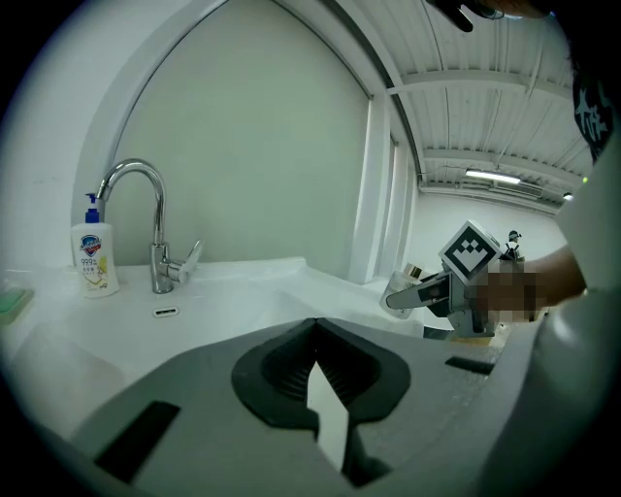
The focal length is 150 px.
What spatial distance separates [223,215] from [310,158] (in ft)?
1.899

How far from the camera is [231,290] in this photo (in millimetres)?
353

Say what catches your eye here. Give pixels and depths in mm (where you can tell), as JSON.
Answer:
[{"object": "basin", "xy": [224, 312], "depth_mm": 310}, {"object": "faucet", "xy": [160, 214]}]

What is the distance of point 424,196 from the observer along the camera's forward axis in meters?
3.508

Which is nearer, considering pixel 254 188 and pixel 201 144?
pixel 201 144

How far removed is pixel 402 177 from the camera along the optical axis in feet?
6.814

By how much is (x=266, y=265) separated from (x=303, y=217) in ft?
1.343

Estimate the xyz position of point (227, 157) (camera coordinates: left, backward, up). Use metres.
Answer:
(0.322, -0.463, 0.346)

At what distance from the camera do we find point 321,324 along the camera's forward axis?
9.4 centimetres

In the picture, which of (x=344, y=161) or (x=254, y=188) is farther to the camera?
(x=344, y=161)

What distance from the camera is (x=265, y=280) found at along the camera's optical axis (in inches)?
18.76

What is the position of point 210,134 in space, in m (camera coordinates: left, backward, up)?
(0.371, -0.390, 0.416)

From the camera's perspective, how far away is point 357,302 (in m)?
0.408

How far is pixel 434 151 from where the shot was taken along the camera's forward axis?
7.488ft

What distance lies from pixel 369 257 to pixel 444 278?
1220 millimetres

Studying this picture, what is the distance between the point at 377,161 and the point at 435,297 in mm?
1511

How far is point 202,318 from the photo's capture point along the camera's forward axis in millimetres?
268

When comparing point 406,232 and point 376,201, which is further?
point 406,232
